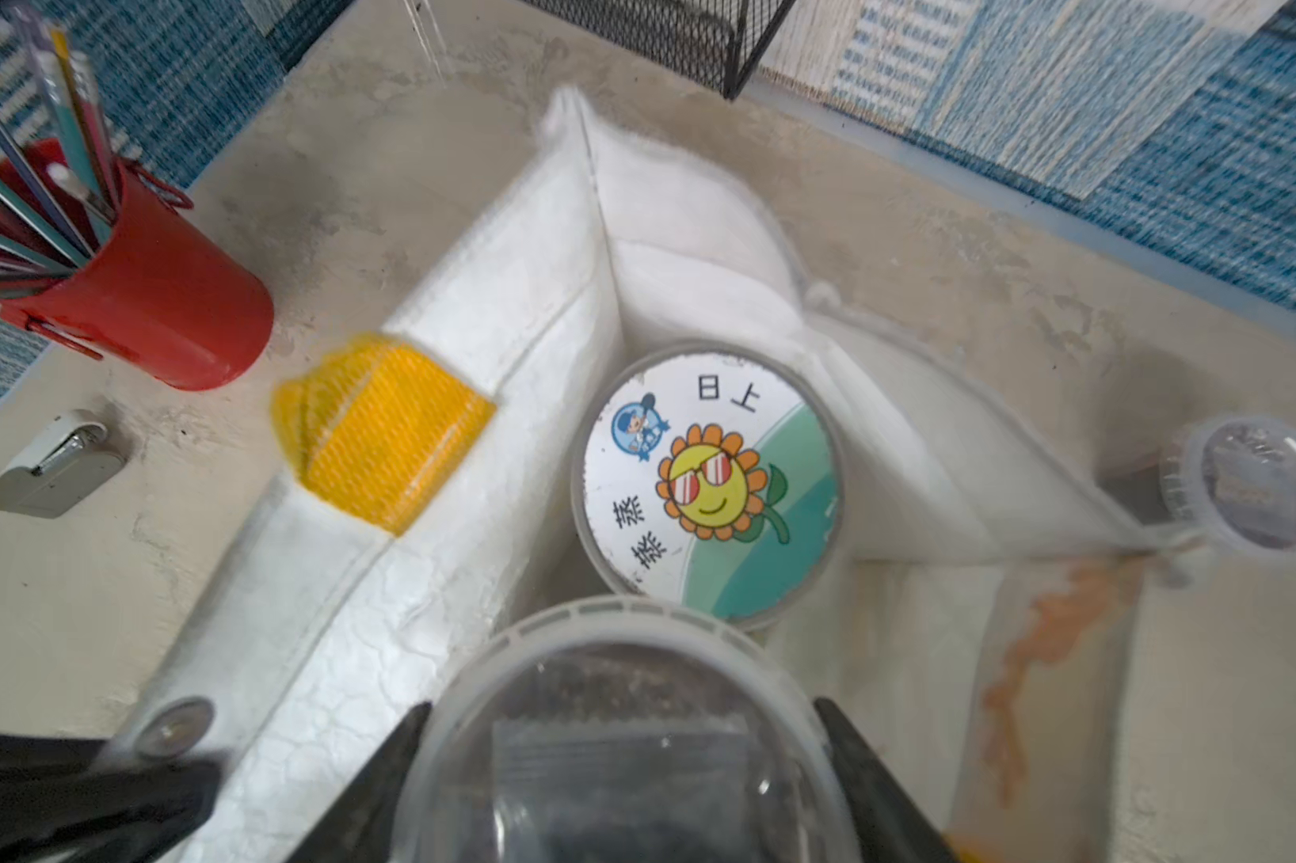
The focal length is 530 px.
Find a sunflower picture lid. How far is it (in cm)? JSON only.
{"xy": [706, 485], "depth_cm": 15.9}
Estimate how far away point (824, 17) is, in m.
0.382
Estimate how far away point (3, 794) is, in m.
0.091
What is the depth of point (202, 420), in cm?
36.5
